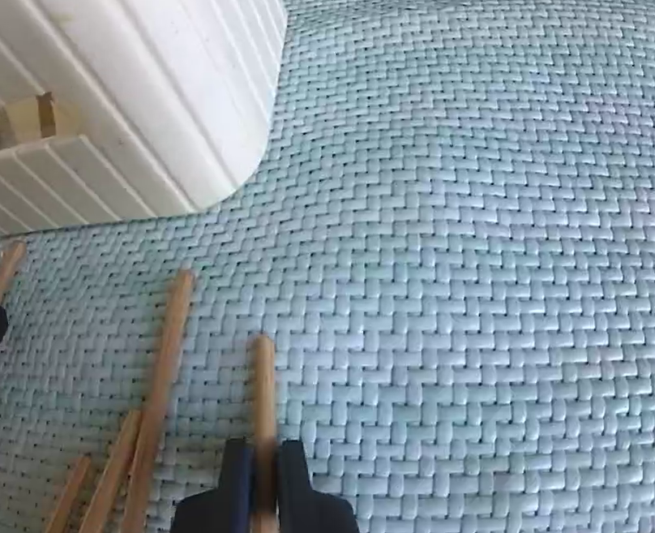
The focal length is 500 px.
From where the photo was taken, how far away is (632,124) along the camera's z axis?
15.3 cm

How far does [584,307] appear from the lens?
129mm

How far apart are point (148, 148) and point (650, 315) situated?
147 millimetres

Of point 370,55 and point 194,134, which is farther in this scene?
point 370,55

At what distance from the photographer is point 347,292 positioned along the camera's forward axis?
0.142m

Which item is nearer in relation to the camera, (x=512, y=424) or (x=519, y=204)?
(x=512, y=424)

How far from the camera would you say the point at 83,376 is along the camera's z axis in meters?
0.144

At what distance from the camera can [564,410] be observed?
11.7 cm

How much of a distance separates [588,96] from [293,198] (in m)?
0.118

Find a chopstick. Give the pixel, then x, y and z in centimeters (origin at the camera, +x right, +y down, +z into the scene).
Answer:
[263, 393], at (-1.6, 3.3, 12.7)

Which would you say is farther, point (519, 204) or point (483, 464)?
point (519, 204)

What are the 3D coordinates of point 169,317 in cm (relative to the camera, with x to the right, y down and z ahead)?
(-4.7, 1.5, 14.4)

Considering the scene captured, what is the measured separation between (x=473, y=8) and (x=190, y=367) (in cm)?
18.5

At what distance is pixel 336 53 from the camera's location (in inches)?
7.49

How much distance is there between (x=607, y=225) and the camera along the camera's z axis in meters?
0.138

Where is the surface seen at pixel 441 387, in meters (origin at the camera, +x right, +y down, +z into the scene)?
(0.030, 0.031, 0.126)

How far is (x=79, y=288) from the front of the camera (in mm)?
161
